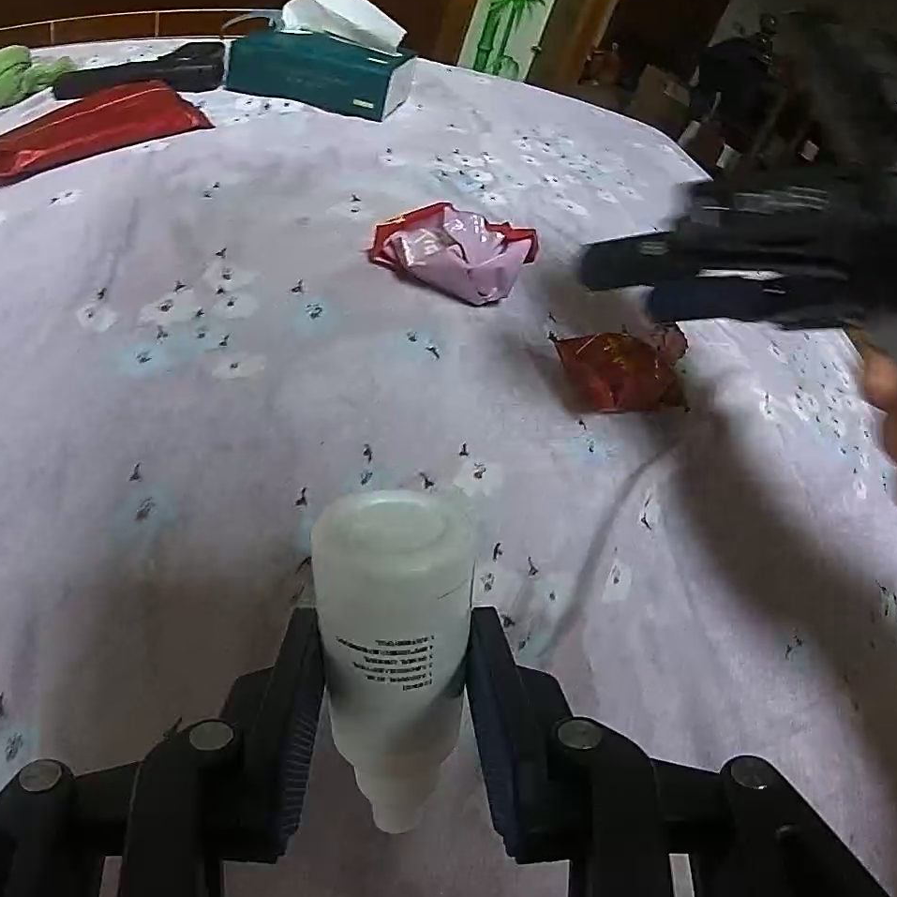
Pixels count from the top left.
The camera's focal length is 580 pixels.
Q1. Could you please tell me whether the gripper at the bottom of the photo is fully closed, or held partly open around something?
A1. Partly open, around an object

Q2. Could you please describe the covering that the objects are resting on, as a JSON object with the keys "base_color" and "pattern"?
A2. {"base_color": "pale lilac", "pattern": "floral"}

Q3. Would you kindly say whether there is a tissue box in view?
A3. Yes, there is.

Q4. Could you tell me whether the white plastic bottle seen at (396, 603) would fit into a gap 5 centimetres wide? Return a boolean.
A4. True

